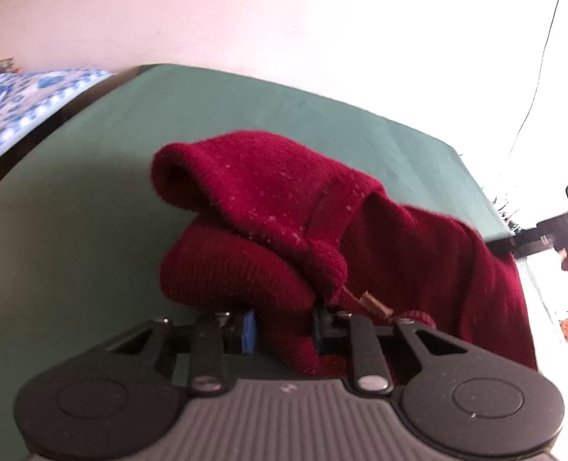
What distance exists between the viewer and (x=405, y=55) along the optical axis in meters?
0.516

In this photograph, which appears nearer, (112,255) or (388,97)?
(112,255)

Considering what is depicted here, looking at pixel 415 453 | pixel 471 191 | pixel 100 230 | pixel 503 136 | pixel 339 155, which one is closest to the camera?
pixel 415 453

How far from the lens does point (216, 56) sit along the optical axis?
521 millimetres

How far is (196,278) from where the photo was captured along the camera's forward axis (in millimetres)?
113

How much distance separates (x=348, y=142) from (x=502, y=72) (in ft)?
1.829

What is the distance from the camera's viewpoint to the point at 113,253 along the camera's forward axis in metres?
0.182

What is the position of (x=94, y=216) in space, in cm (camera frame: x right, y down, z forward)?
(-15.9, -1.2, 19.8)

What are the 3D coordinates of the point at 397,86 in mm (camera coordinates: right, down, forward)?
(269, -346, 576)

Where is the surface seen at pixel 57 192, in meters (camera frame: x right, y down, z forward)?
(-0.213, -0.036, 0.201)

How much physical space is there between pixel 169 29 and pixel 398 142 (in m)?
0.561

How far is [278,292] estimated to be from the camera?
0.108 m

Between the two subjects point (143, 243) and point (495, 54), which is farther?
point (495, 54)

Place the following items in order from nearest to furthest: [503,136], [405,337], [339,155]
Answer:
1. [405,337]
2. [339,155]
3. [503,136]

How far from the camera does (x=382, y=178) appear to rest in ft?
1.294

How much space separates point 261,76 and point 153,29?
0.282 metres

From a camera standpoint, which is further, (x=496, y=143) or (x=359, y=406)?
(x=496, y=143)

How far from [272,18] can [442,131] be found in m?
0.522

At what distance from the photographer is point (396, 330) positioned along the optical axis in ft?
0.284

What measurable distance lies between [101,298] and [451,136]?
2.728 feet

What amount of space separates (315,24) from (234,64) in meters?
0.199

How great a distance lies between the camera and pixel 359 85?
580mm

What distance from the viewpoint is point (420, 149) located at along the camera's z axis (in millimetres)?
571
